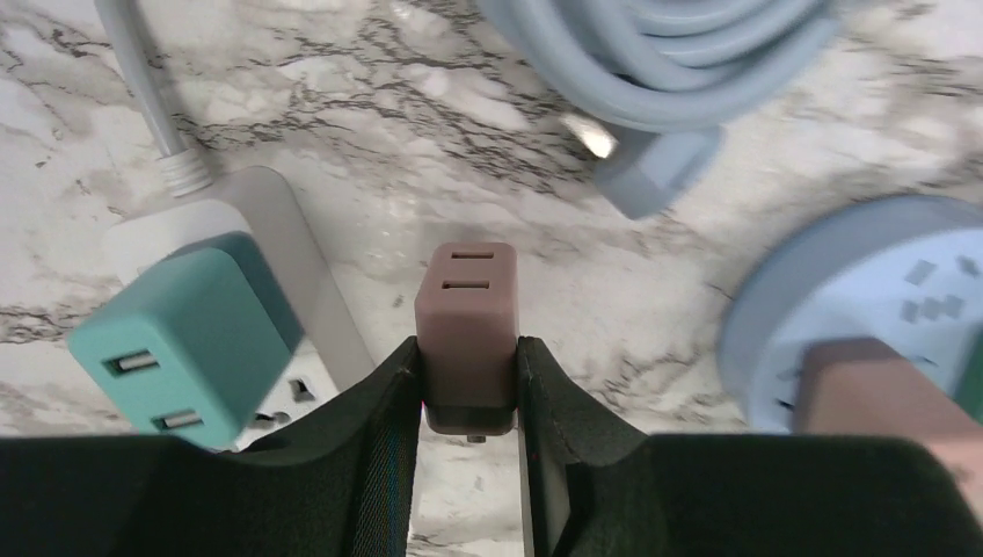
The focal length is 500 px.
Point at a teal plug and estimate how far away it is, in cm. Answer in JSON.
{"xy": [186, 345], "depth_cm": 11.2}
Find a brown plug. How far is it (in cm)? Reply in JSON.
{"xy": [468, 289], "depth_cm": 13.2}
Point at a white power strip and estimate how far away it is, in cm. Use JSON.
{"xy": [247, 205], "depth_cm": 14.7}
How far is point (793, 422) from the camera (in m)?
0.175
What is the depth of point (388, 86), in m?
0.154
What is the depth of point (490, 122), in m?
0.159
